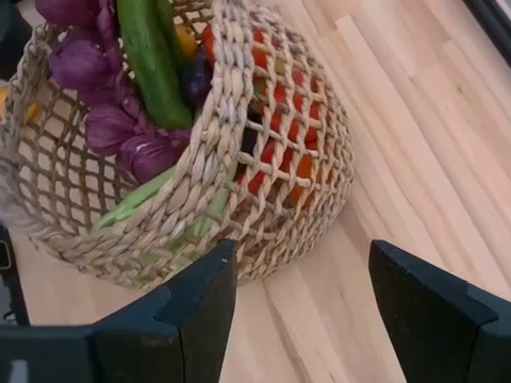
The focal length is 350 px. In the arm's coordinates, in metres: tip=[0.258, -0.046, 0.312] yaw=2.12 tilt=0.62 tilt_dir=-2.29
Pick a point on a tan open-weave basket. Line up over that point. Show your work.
Tan open-weave basket: pixel (59, 186)
Spot straight below the gripper: (339, 267)
Error right in the image ≈ -0.297 m
Error up in the image ≈ 0.086 m
Image right, in the arm's axes = (cos(yaw), sin(yaw)) = (cos(2.12), sin(2.12)) = (-0.522, 0.853)
Image up, in the arm's axes = (-sin(yaw), cos(yaw)) = (-0.853, -0.522)
Move = error right * image right + error up * image up = -0.297 * (-0.522, 0.853) + 0.086 * (-0.853, -0.522) = (0.082, -0.298) m
New position = tip + move = (0.258, -0.046) + (0.082, -0.298) = (0.340, -0.344) m
Distance to move = sqrt(0.082^2 + (-0.298)^2) = 0.309 m
Lined up before the move (within 0.02 m)? 0.309 >= 0.02, so no
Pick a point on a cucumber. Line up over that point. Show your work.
Cucumber: pixel (146, 47)
Spot straight below the gripper: (339, 267)
Error right in the image ≈ -0.159 m
Error up in the image ≈ 0.194 m
Image right, in the arm's axes = (cos(yaw), sin(yaw)) = (cos(2.12), sin(2.12)) = (-0.522, 0.853)
Image up, in the arm's axes = (-sin(yaw), cos(yaw)) = (-0.853, -0.522)
Move = error right * image right + error up * image up = -0.159 * (-0.522, 0.853) + 0.194 * (-0.853, -0.522) = (-0.082, -0.237) m
New position = tip + move = (0.258, -0.046) + (-0.082, -0.237) = (0.176, -0.283) m
Distance to move = sqrt((-0.082)^2 + (-0.237)^2) = 0.251 m
Lined up before the move (within 0.02 m)? 0.251 >= 0.02, so no
